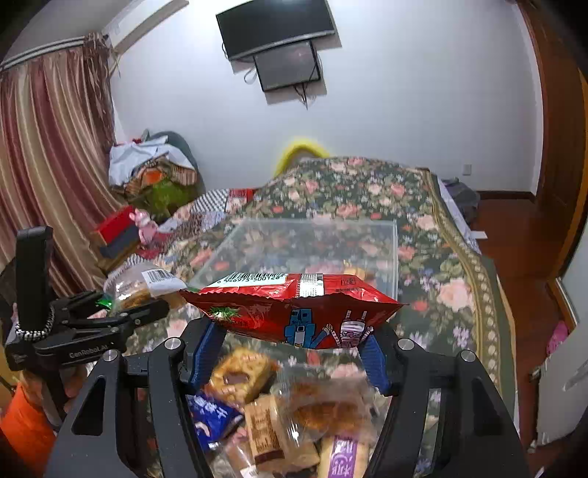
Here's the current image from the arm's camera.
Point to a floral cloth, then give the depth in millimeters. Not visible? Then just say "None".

(459,265), 273 mm

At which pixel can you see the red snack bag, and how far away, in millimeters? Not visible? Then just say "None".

(294,309), 83 mm

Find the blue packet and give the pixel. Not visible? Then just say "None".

(210,412)

